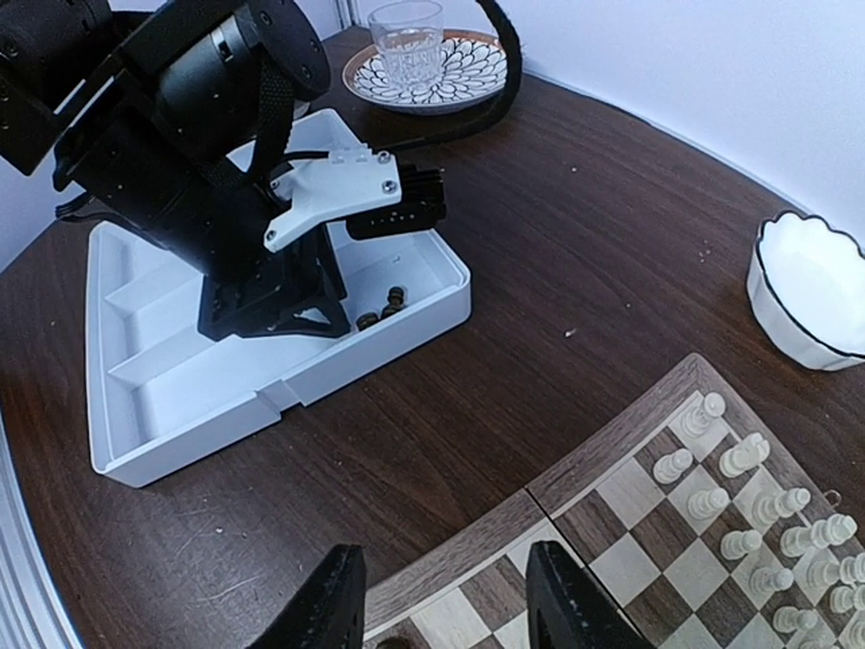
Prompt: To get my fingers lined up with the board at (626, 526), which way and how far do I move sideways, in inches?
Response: Right by 3.8 inches

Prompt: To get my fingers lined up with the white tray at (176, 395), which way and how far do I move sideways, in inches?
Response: Left by 7.8 inches

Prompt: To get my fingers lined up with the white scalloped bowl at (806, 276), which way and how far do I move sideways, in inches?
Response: Right by 12.3 inches

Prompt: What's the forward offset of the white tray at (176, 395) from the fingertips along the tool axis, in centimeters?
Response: Roughly 19.0 centimeters

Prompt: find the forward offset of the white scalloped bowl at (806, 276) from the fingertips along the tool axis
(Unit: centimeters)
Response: Roughly 23.3 centimeters

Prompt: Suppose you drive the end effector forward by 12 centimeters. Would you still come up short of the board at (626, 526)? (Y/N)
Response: N

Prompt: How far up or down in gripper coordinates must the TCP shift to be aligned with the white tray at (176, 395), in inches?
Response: Down by 3.3 inches

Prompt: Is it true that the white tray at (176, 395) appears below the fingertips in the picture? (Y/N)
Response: N

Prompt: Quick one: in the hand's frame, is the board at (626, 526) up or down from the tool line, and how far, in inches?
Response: Down by 3.8 inches

